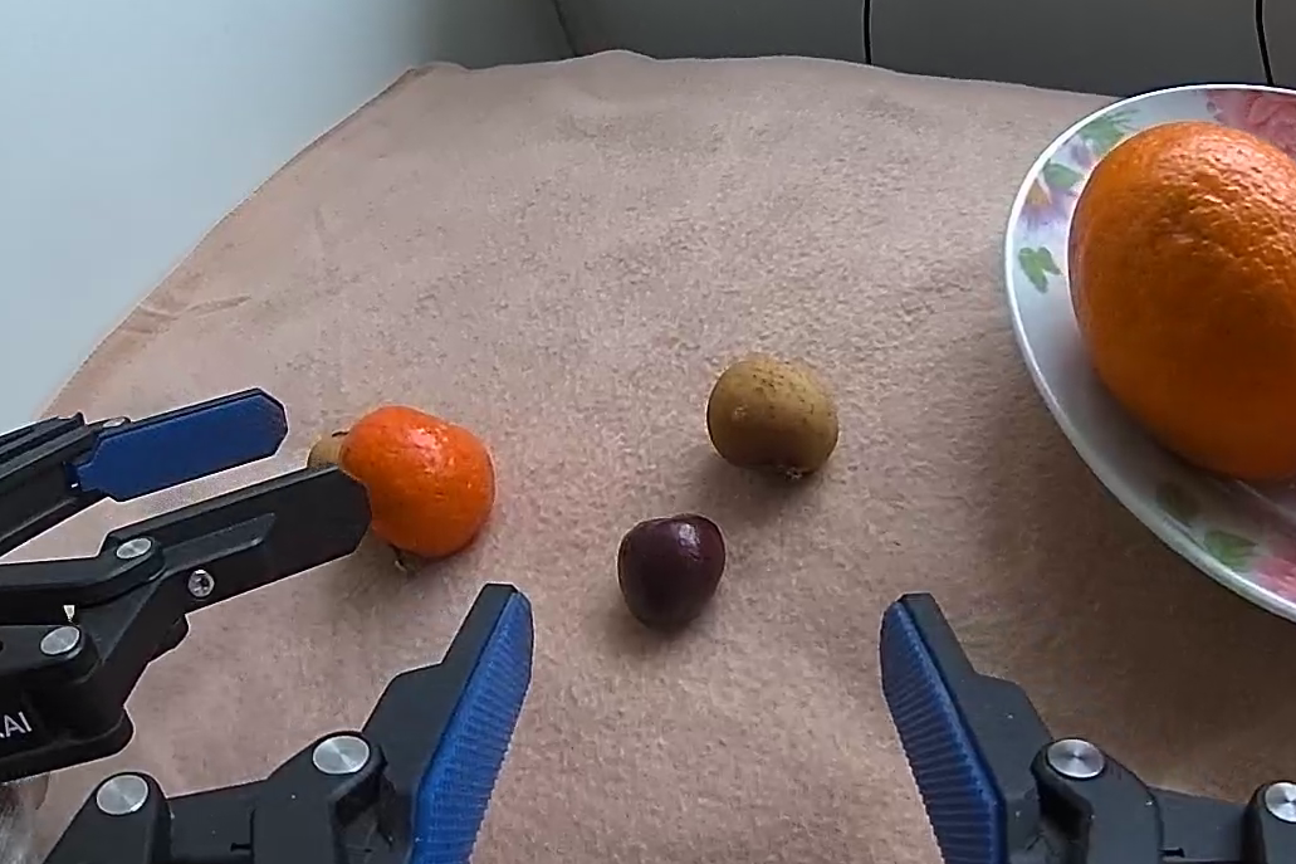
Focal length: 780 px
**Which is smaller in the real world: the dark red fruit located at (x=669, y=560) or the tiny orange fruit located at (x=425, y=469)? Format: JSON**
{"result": "dark red fruit"}

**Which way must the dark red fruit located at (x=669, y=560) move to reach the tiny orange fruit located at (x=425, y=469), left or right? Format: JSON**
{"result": "left"}

